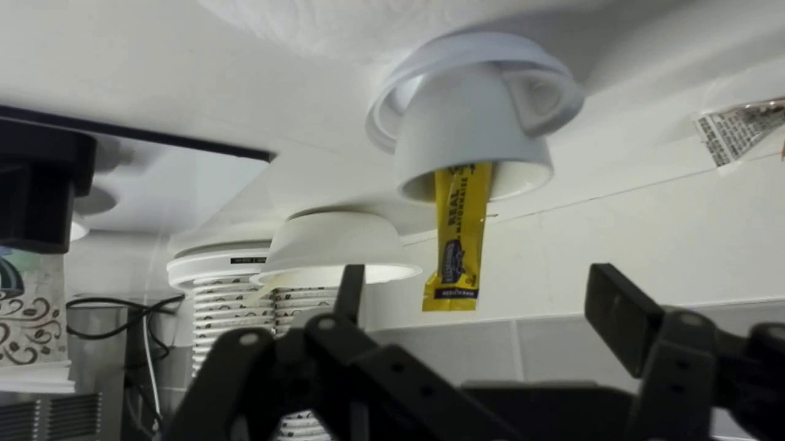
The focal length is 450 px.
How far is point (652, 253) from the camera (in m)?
0.371
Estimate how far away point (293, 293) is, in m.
0.522
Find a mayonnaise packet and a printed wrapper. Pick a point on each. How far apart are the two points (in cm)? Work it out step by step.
Mayonnaise packet: at (459, 236), depth ≈ 18.3 cm
Printed wrapper: at (736, 131), depth ≈ 24.3 cm
Offset in the image plane ≈ 16.7 cm
Depth offset = 24.3 - 18.3 = 6.0 cm
Total distance = √(offset in the image plane² + depth offset²) = √(16.7² + 6.0²) = 17.7 cm
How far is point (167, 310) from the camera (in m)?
1.087
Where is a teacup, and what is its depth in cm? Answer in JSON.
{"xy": [471, 123], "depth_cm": 15.4}
